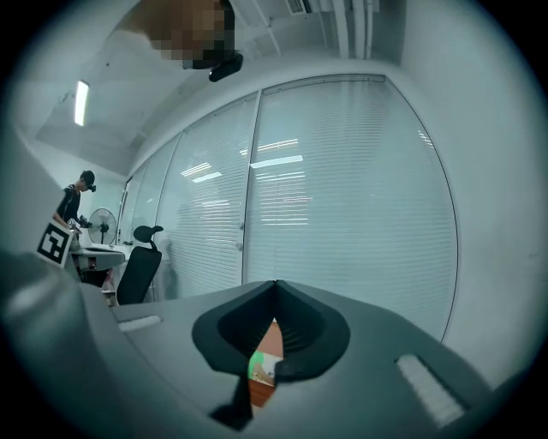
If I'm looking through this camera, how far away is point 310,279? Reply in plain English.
The z-distance from the camera to point 310,279 is 50.2 centimeters.
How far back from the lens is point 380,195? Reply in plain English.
Relative to the camera, point 380,195 sits at a depth of 44.7 centimeters.
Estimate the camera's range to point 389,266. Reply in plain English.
Seen from the camera, point 389,266 lies at a depth of 39.6 centimeters.
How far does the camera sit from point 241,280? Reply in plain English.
The distance from the camera to point 241,280 is 59.1 centimeters.
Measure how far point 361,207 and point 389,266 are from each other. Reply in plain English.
The 3D distance between point 361,207 and point 389,266 comes to 26.3 centimeters.
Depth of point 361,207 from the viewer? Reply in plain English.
In camera coordinates, point 361,207 has a depth of 47.1 centimeters.
